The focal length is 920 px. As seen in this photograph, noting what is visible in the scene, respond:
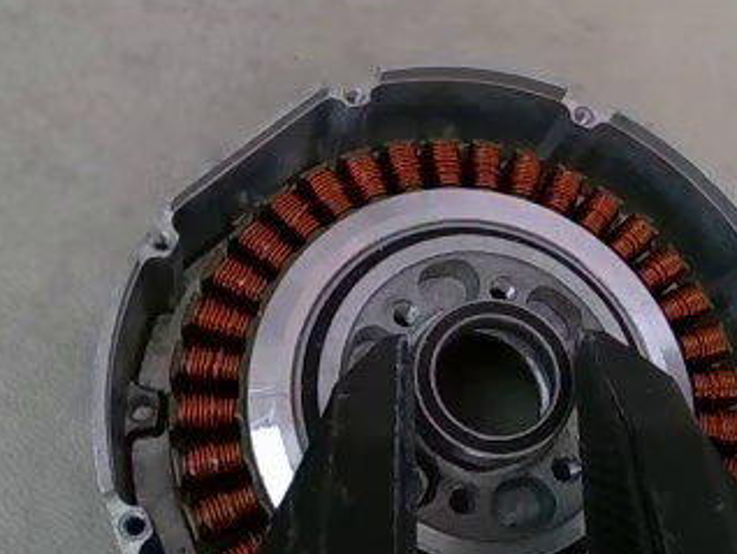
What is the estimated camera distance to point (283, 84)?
15.7 centimetres

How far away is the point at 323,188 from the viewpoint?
11.4 cm

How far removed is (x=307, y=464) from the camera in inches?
3.04

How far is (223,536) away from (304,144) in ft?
0.167

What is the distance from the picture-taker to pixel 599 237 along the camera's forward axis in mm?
119

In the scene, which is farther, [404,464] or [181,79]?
[181,79]

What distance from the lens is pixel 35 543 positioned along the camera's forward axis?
122 millimetres

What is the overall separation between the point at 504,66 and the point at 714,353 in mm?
72

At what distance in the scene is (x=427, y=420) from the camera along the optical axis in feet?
0.337

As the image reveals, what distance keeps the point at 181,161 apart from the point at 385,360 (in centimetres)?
6.7

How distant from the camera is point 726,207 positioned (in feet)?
0.405

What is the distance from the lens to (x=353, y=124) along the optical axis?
122 millimetres

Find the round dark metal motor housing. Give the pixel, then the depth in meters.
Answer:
(453, 395), 0.108 meters

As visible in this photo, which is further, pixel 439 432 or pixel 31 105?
pixel 31 105

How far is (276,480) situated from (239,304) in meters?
0.021

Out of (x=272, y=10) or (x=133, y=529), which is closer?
(x=133, y=529)

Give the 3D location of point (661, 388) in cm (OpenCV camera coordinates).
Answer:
(2.8, 1.1, 8.7)

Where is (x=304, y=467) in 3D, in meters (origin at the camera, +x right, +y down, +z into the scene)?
(-0.005, 0.016, 0.077)
